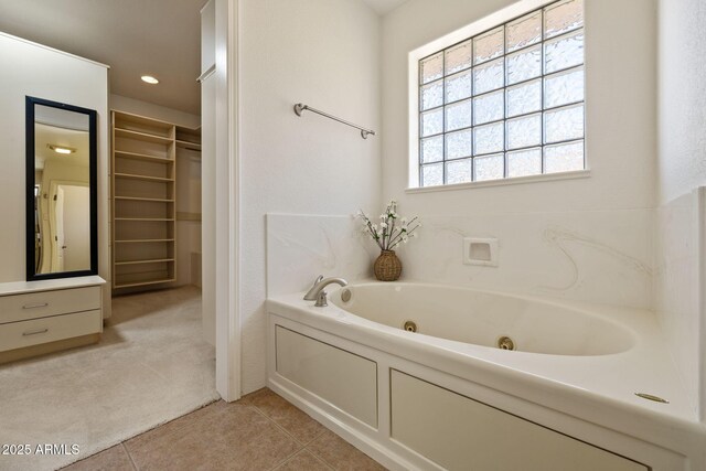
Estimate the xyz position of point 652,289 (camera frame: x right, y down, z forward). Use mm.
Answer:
(1319, 238, 1245)

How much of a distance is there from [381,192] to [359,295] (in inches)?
35.3

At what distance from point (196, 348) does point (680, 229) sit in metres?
2.54

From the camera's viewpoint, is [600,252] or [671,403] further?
[600,252]

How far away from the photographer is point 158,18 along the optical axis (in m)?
2.28

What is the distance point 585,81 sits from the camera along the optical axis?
1418 mm

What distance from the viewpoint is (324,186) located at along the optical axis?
185cm

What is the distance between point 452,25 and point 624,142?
4.13 feet

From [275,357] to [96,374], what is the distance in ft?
3.70

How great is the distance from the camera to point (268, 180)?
156 cm

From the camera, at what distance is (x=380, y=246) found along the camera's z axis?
7.04 ft

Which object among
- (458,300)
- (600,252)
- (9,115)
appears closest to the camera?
(600,252)

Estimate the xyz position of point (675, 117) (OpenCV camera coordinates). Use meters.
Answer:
(1.04, -0.38, 0.92)

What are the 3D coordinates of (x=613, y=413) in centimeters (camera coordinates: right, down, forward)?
(54, 37, 59)

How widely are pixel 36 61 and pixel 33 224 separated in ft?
4.40

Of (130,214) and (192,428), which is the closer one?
(192,428)

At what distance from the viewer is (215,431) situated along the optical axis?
1183mm

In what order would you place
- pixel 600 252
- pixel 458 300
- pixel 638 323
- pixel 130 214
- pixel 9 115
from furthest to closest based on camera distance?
1. pixel 130 214
2. pixel 9 115
3. pixel 458 300
4. pixel 600 252
5. pixel 638 323

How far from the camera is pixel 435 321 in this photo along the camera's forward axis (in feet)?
5.64

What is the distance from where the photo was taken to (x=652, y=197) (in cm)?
125

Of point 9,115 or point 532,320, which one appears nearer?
point 532,320

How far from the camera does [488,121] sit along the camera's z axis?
1.86 metres

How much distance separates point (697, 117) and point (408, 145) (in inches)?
60.6
